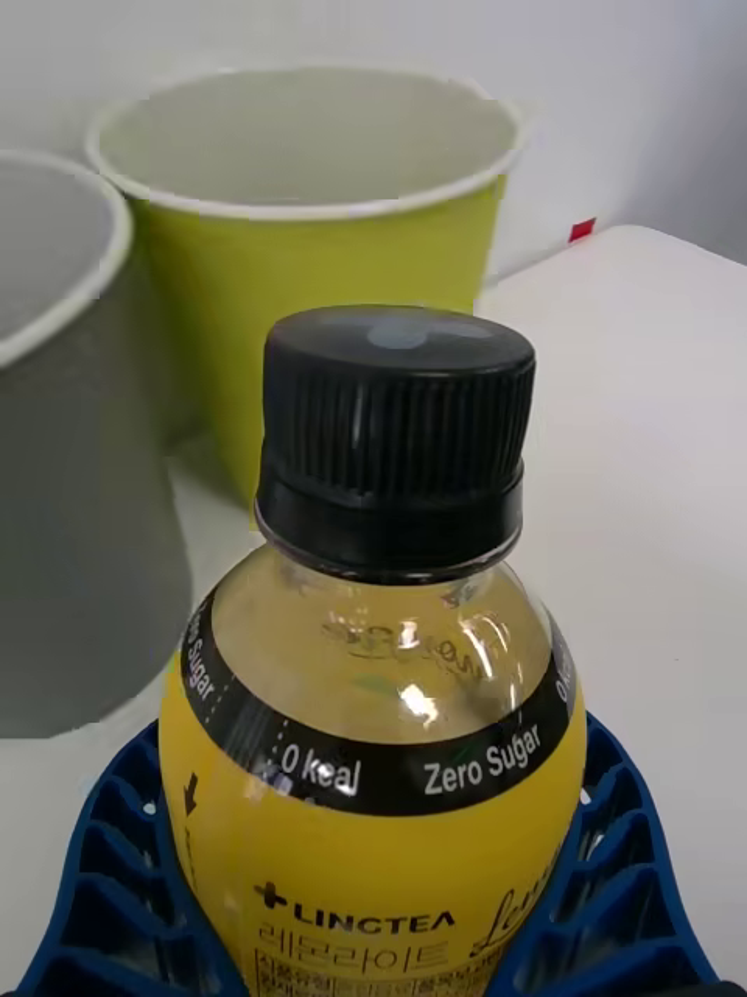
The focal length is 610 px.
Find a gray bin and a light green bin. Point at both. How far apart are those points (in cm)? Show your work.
Gray bin: pixel (64, 469), depth: about 21.5 cm
Light green bin: pixel (312, 236), depth: about 23.4 cm
Offset across the image: about 12.5 cm
Depth offset = 23.4 - 21.5 = 1.9 cm
Distance = sqrt(offset across the image^2 + depth offset^2) = sqrt(12.5^2 + 1.9^2) = 12.6 cm
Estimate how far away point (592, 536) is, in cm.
41.2
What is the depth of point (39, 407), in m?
0.191
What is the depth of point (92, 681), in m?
0.306
